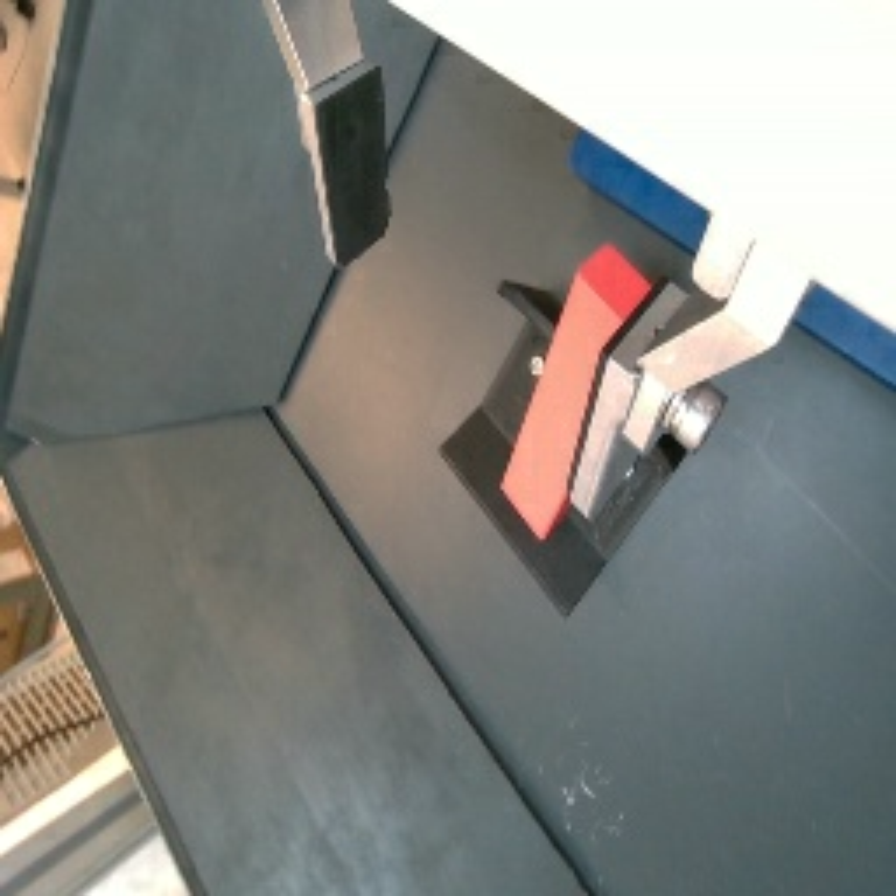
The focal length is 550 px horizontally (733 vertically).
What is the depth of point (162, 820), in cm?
40.1
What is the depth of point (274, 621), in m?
0.445
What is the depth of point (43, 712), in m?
1.115
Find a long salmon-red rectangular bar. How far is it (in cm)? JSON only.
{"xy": [607, 292], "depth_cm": 24.3}
